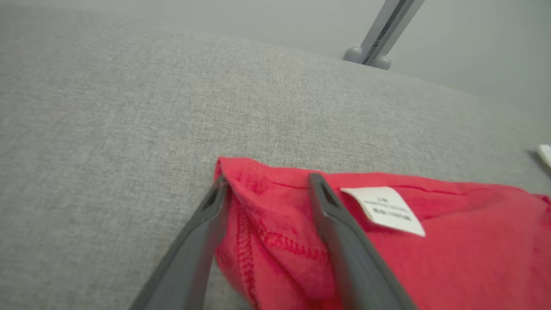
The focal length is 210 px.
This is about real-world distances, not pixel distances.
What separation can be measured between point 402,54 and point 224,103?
54.5cm

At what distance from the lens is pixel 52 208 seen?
0.081m

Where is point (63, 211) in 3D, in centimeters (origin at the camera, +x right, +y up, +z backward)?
(-8.7, -1.9, -8.1)

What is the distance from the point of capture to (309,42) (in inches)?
19.35

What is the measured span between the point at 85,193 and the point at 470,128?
281 millimetres

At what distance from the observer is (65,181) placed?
0.088 m

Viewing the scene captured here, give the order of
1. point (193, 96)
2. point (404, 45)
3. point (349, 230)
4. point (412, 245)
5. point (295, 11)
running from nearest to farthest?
point (349, 230)
point (412, 245)
point (193, 96)
point (295, 11)
point (404, 45)

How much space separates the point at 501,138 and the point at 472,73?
1.609ft

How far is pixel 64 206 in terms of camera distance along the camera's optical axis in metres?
0.082

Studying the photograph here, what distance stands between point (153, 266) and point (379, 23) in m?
0.583

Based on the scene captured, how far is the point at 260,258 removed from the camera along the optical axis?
0.275 feet

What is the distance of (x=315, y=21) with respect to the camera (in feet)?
1.483

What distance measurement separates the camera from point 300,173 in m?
0.113

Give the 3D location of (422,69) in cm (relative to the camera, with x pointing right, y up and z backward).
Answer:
(37.3, 24.1, -52.7)

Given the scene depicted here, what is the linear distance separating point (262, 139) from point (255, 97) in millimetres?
38

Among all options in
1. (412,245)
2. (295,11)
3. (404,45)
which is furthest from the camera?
(404,45)

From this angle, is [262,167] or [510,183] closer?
[262,167]

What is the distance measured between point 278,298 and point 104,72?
163 millimetres

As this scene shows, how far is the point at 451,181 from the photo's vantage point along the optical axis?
0.125 meters

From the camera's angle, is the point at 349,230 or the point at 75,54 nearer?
the point at 349,230

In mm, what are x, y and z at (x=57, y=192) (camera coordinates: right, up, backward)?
(-93, -12, -85)

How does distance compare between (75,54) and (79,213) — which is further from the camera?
(75,54)

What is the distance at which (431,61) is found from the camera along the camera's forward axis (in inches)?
19.95
